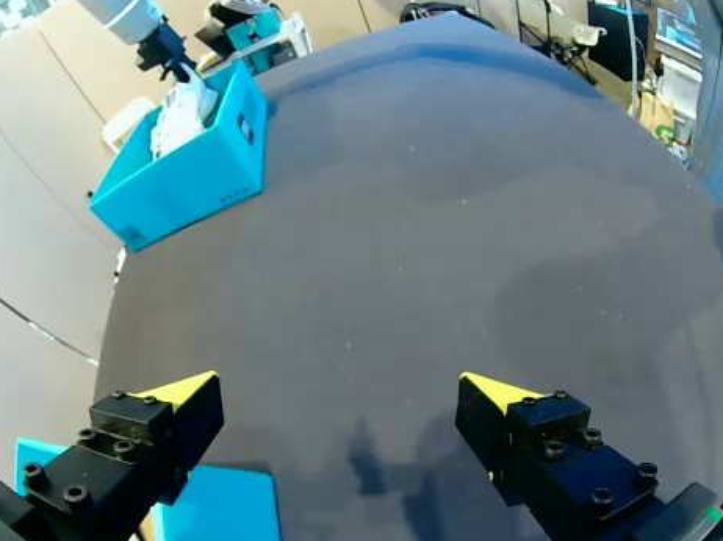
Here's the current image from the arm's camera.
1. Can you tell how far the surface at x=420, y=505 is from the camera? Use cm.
approx. 21.9 cm
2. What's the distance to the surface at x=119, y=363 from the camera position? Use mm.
approx. 391 mm
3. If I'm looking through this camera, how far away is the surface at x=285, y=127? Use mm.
approx. 613 mm
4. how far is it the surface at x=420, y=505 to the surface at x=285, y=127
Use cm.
approx. 65.6 cm
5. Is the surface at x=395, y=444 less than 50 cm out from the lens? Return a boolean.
true
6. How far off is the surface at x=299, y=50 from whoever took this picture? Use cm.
approx. 165.9 cm
